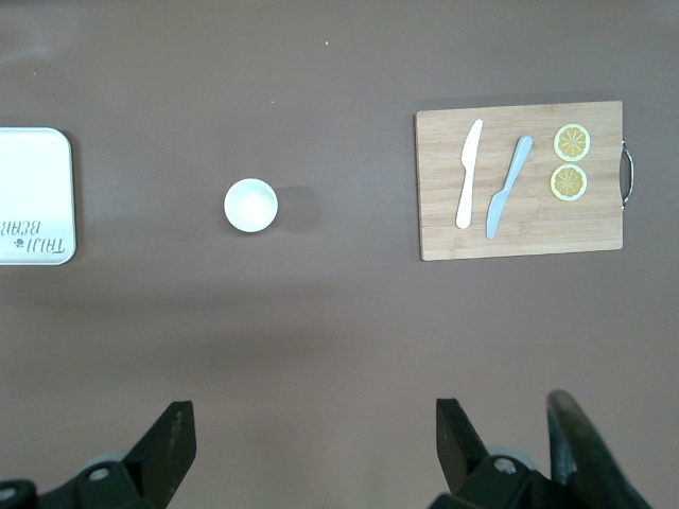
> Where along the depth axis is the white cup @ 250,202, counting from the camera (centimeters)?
59.9
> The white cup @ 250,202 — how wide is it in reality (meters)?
0.077
